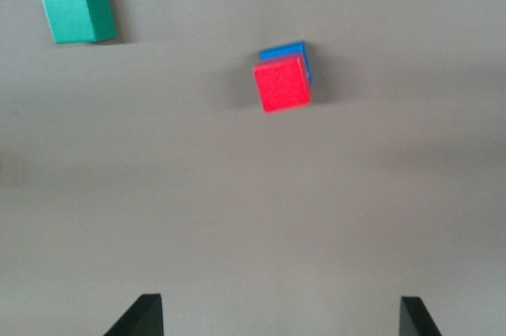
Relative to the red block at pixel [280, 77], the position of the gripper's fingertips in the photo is lower.
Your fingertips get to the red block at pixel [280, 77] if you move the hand 1.9 cm left, 11.4 cm up and 26.5 cm forward.
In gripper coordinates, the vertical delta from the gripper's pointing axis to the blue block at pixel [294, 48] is 15.0 cm up.
